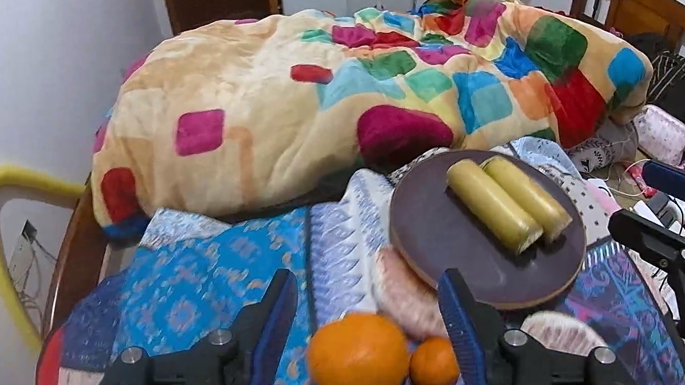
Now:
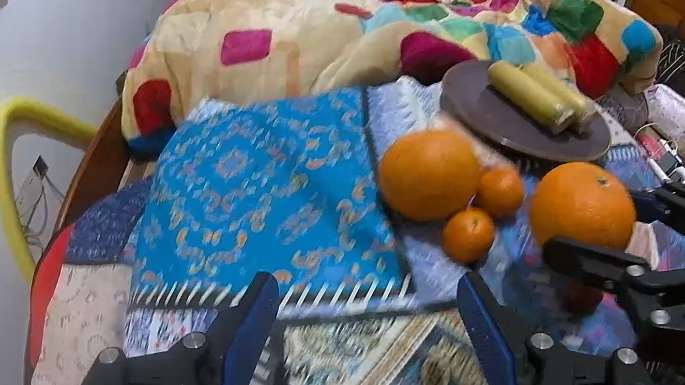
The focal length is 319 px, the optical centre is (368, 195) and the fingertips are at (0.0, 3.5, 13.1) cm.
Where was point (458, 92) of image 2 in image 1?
[408, 216]
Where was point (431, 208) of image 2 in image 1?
out of view
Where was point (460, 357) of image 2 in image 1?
out of view
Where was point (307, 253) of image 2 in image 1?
out of view
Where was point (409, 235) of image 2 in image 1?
out of view
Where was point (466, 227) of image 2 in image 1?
out of view
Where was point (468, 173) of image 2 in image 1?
[396, 365]
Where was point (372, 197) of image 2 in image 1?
[307, 372]
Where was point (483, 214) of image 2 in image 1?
out of view
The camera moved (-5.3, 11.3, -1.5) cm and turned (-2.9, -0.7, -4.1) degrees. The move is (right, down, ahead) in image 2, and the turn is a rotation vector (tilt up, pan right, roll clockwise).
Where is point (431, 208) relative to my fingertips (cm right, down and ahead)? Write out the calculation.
Match in image 1: out of view, so can't triangulate
Depth ≈ 19.1 cm
Right of the camera = (x − centre x) × depth ÷ focal length = (431 − 368) × 19.1 ÷ 319 = 3.8 cm
Down from the camera = (y − centre y) × depth ÷ focal length = (208 − 195) × 19.1 ÷ 319 = 0.8 cm
From the fingertips = (right, down, depth) − fingertips = (3.8, 0.8, 19.1) − (0.0, 3.5, 13.1) = (3.8, -2.7, 6.0) cm
Would the fingertips close on that exact spot? no
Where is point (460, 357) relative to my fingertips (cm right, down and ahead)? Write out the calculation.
Match in image 1: out of view, so can't triangulate
Depth ≈ 15.3 cm
Right of the camera ≈ 5.0 cm
Down from the camera ≈ 8.9 cm
From the fingertips = (right, down, depth) − fingertips = (5.0, 8.9, 15.3) − (0.0, 3.5, 13.1) = (5.0, 5.4, 2.2) cm
Would the fingertips close on that exact spot? no
